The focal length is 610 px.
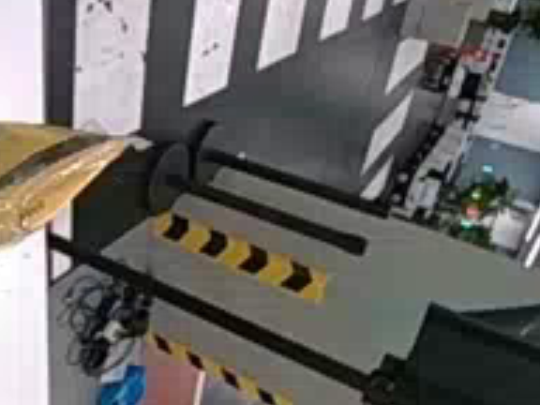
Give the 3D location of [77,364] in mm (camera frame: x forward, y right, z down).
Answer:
(2437, -805, 679)

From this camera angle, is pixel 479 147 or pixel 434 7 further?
pixel 479 147

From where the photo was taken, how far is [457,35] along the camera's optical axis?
20.682 ft

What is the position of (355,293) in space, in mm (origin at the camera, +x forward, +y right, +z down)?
(2466, 320, 359)

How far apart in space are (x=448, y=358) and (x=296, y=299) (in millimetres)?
984

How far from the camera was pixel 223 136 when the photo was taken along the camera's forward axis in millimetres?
3086

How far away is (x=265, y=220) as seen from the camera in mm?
2438

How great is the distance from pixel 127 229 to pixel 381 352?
3.656 feet

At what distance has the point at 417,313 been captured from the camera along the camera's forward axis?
7.920 feet

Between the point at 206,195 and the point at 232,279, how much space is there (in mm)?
381

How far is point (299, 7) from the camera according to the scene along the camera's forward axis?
346.1 cm

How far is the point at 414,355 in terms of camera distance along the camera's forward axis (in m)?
1.611

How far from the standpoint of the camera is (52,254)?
1999 mm

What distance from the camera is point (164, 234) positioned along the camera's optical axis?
8.681 feet

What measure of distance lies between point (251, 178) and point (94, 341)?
48.87 inches

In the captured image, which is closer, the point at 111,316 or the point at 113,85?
the point at 113,85

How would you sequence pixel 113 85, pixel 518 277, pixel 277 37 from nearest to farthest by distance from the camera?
pixel 113 85
pixel 518 277
pixel 277 37

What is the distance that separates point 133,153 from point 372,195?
21.560 feet

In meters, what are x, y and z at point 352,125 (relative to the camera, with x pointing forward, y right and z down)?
(5.851, 0.721, -0.704)

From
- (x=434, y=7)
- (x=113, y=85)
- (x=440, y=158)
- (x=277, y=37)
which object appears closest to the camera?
(x=113, y=85)

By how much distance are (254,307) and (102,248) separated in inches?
27.24

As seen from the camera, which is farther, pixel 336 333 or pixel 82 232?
pixel 336 333

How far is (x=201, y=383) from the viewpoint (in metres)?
4.240
